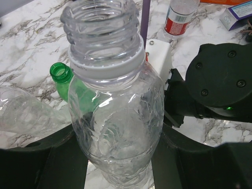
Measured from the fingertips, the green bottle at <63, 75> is 13.3 cm away.
